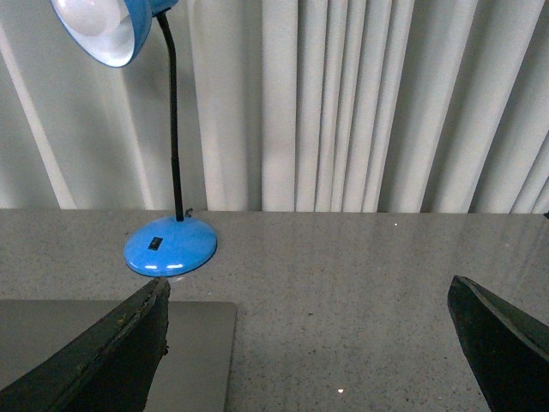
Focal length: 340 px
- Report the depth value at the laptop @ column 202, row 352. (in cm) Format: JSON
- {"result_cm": 36.3}
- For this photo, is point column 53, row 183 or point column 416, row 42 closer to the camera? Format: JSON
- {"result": "point column 416, row 42"}
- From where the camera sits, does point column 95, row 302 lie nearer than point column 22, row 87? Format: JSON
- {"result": true}
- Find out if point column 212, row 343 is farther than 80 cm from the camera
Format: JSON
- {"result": false}
